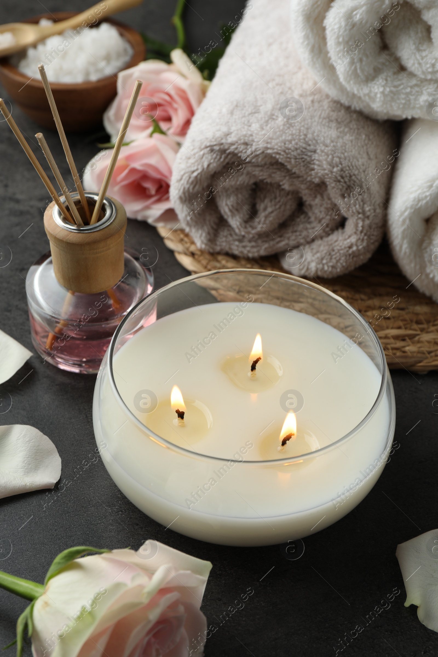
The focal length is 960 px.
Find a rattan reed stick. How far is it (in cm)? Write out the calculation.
Position in the image: (64, 140)
Endpoints: (39, 65), (89, 220)
Apparent span = sqrt((89 - 39)^2 + (220 - 65)^2) = 163 px
Actual span: about 8.2 cm
Distance = focal length * actual span / apparent span = 960 * 8.2 / 163 = 48.3 cm
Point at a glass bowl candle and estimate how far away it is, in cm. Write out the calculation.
Position in the image: (235, 422)
Endpoints: (96, 401), (392, 414)
Apparent span = sqrt((392 - 96)^2 + (414 - 401)^2) = 296 px
Actual span: about 14.2 cm
Distance = focal length * actual span / apparent span = 960 * 14.2 / 296 = 46.1 cm
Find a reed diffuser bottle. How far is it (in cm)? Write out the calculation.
Position in the image: (83, 286)
Endpoints: (66, 369), (106, 197)
Apparent span = sqrt((106 - 66)^2 + (369 - 197)^2) = 177 px
Actual span: about 9.7 cm
Distance = focal length * actual span / apparent span = 960 * 9.7 / 177 = 52.6 cm
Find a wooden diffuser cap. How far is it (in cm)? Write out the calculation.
Position in the image: (87, 247)
Endpoints: (84, 293), (91, 193)
Apparent span = sqrt((91 - 84)^2 + (293 - 193)^2) = 100 px
Actual span: about 5.2 cm
Distance = focal length * actual span / apparent span = 960 * 5.2 / 100 = 49.9 cm
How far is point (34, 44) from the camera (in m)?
0.664
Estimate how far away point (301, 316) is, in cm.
49.7
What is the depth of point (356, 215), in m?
0.555
